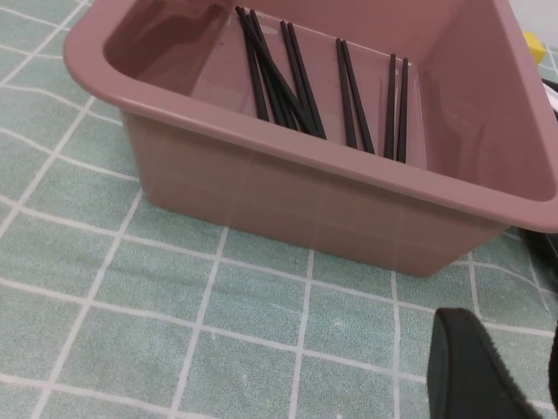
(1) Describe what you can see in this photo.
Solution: An open plastic container holding several thin black sticks that look like chopsticks sits on a green cloth with a pattern of white lines. Dark gripper fingers show at the lower right edge. Parts of a yellow item and some dark and white items are visible at the far right.
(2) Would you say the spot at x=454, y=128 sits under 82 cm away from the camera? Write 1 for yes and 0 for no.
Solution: 1
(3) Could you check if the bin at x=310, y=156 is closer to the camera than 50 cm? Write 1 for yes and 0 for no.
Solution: 1
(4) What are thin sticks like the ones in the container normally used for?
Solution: Eating food, if they are chopsticks.
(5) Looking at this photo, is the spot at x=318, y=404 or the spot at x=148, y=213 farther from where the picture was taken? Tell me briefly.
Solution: It's the spot at x=148, y=213.
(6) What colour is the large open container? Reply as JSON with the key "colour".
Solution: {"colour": "dusty pink"}
